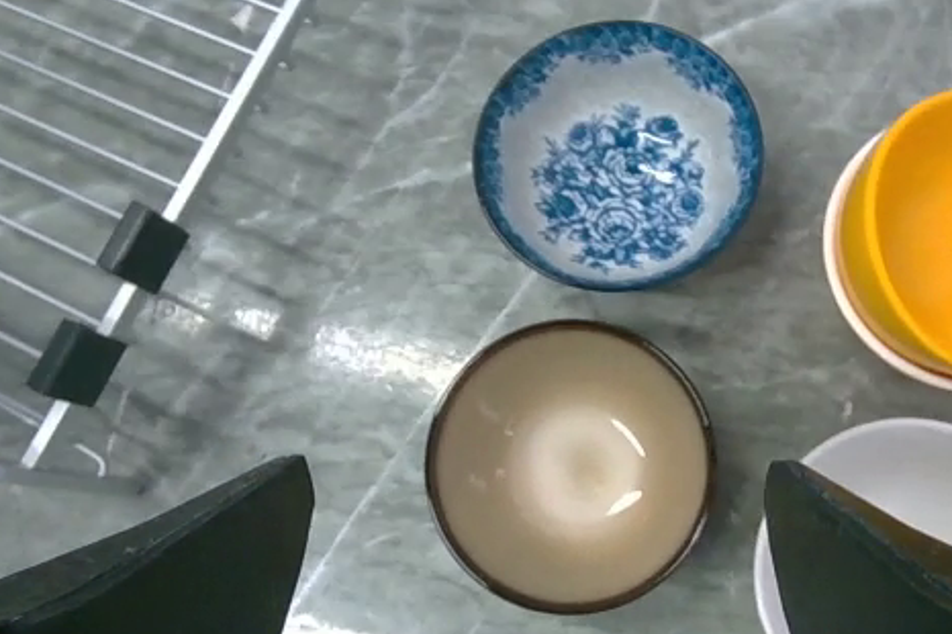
To get the dish rack at (70, 107) to the horizontal middle of the wrist-camera image, which way does it need to be moved sideways?
Answer:
right
Quick question: if the gripper goes left, does it move toward the blue-patterned bowl at (620, 136)?
Answer:
no
The dish rack at (70, 107) is the destination. Which way should the tan bowl at (570, 442) be pushed: left or right?
Answer:
left
